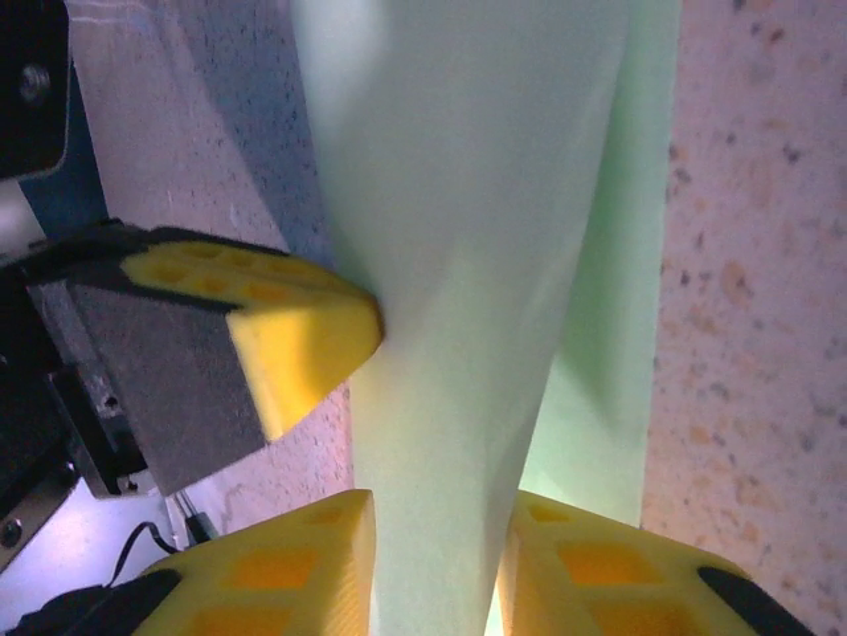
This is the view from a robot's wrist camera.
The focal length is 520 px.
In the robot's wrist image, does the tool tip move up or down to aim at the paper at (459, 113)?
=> Up.
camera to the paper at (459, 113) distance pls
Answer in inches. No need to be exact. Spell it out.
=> Four inches.
